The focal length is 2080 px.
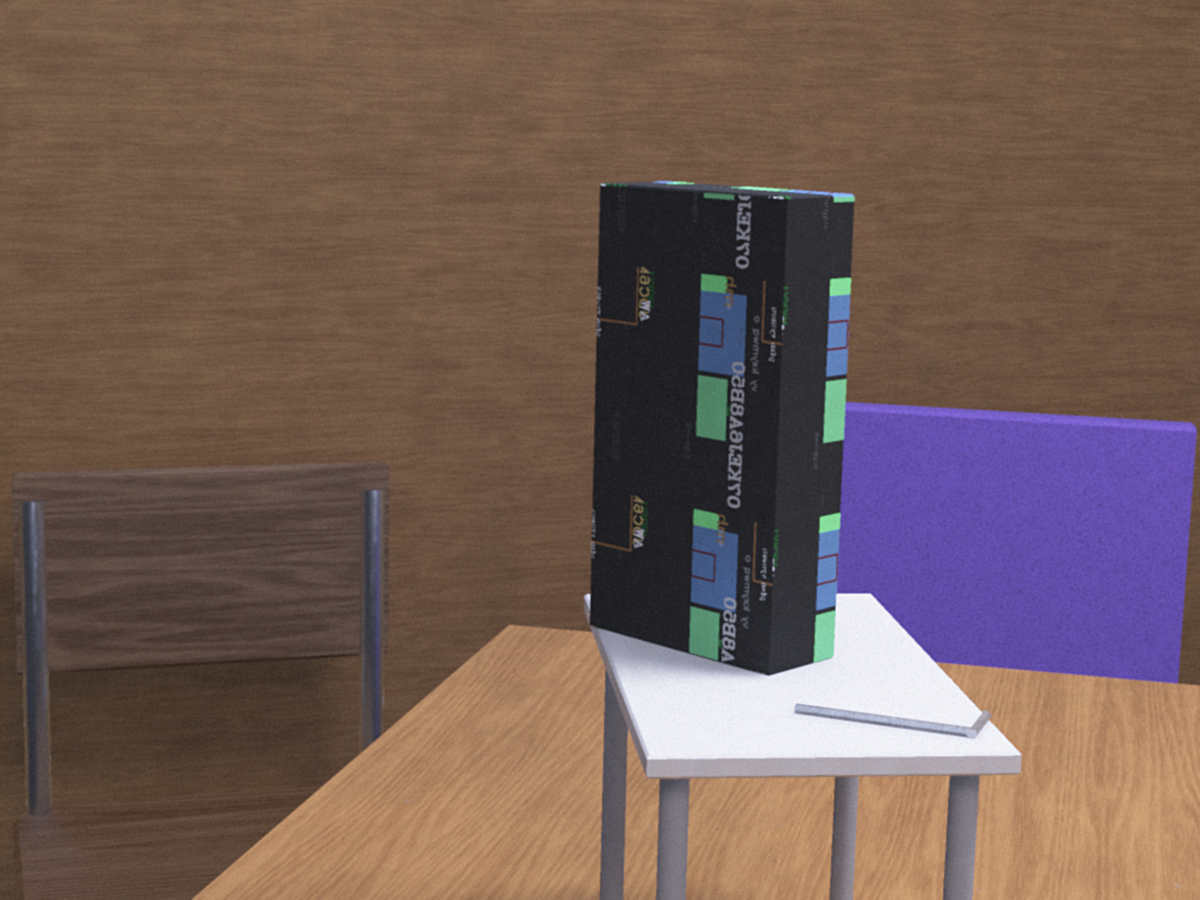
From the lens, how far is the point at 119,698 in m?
2.617

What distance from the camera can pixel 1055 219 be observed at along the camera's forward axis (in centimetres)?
288.4

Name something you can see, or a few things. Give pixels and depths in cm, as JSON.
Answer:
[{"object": "box", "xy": [720, 419], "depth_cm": 75.1}]

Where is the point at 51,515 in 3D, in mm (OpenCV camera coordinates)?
(-607, 72, 2302)

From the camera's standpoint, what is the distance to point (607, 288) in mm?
784

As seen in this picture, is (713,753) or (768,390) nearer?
(713,753)

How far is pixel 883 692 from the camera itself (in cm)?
73.2

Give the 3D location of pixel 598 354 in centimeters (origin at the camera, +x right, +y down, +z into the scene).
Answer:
(-0.1, -3.6, 79.1)

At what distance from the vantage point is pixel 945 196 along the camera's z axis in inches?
111.39

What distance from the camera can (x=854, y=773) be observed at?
26.20 inches

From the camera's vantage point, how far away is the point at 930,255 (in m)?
2.838

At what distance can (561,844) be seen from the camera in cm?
98.1

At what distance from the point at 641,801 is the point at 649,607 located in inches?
11.07

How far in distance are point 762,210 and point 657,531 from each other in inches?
5.14

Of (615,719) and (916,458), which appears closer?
(615,719)

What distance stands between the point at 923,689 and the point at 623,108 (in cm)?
200.9

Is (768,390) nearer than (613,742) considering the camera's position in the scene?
Yes

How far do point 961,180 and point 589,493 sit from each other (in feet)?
2.181
